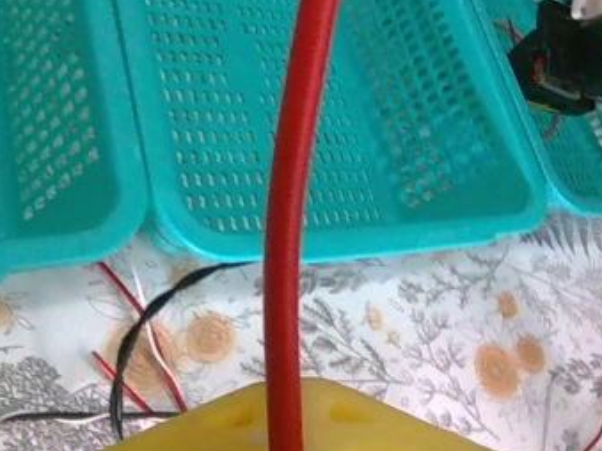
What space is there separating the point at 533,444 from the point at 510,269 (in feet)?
0.429

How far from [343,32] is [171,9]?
5.67 inches

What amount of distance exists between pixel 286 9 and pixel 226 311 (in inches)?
9.93

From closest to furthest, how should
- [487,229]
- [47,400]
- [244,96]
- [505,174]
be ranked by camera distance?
[47,400] < [487,229] < [505,174] < [244,96]

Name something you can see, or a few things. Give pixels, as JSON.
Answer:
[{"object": "red cable", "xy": [318, 91]}]

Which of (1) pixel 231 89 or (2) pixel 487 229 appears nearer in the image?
(2) pixel 487 229

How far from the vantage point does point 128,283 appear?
389mm

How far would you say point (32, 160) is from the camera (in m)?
0.350

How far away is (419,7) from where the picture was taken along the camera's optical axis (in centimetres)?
49.8

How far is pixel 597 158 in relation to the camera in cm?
66.3

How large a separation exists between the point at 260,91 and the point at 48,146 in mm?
187

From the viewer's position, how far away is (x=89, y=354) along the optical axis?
364 millimetres

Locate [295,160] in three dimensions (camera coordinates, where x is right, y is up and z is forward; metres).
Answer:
(0.000, 0.006, 0.060)

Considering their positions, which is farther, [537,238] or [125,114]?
[537,238]

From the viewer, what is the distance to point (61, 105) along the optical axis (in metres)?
0.329

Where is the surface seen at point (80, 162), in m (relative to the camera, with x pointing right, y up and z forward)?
(-0.101, 0.029, 0.313)

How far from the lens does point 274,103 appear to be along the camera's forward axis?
0.491m

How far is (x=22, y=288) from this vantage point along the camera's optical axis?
35.8 cm
